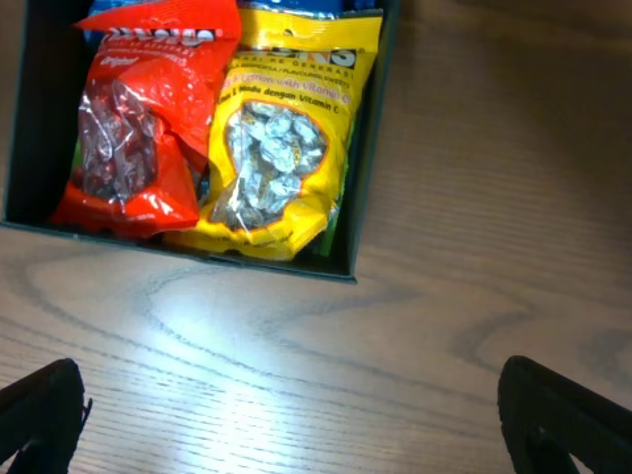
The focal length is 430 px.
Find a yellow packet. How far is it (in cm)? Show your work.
Location: (302, 65)
Edges: (216, 111), (347, 153)
Size in pixels = √((347 − 216)² + (153 − 111)²) = 138 px
Actual size ≈ 8.0 cm
Depth = focal length × actual size ÷ size in pixels = 430 × 8.0 ÷ 138 = 24.9 cm
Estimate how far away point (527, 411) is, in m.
0.08
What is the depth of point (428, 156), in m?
0.30
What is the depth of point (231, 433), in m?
0.32
